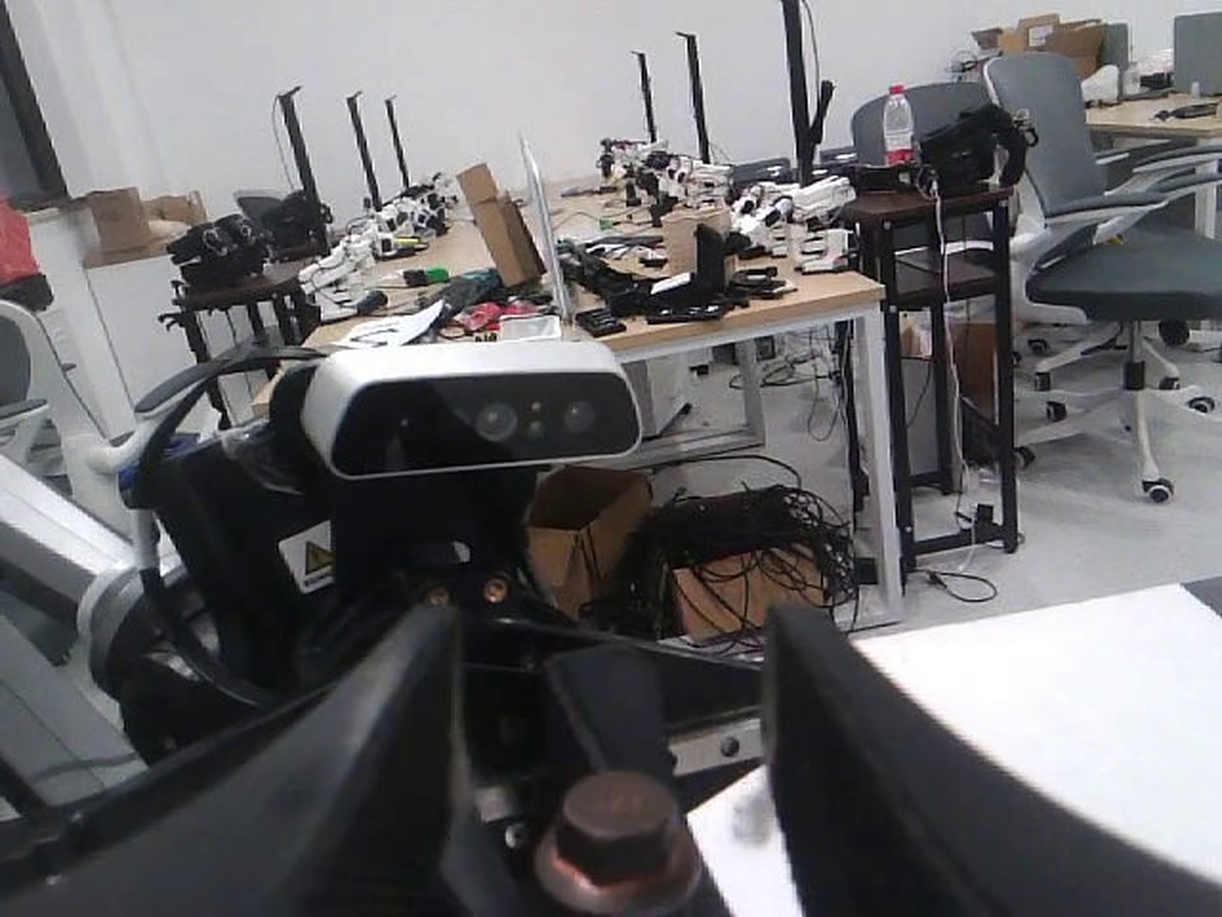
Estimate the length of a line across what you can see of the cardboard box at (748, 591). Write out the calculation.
Real size ~ 31.4 cm
Edges: (676, 608), (820, 575)
Size in pixels = sqrt((820 - 676)**2 + (608 - 575)**2) = 148 px
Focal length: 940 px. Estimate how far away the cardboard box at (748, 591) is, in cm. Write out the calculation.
Depth = focal length * real size / size in pixels = 940 * 31.4 / 148 = 199.4 cm
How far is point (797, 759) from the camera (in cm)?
10.5
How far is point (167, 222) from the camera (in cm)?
417.0
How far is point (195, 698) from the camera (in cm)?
27.9
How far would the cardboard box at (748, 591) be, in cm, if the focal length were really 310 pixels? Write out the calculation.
Depth = focal length * real size / size in pixels = 310 * 31.4 / 148 = 65.8 cm
